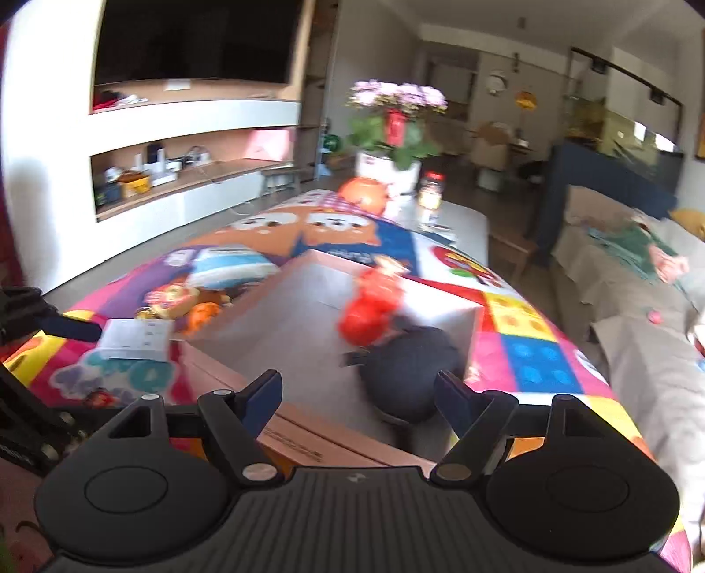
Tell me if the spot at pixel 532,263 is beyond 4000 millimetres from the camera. no
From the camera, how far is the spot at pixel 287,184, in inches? The spot at pixel 287,184 sits about 95.9 inches away.
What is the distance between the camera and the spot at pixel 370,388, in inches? The camera is 9.7 inches from the spot at pixel 370,388.
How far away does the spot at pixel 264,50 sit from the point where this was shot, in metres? About 1.751 metres from the camera.
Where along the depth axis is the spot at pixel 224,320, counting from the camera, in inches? Depth: 9.5 inches.
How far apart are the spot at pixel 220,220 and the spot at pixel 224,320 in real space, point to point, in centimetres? Close to 185.3 centimetres.
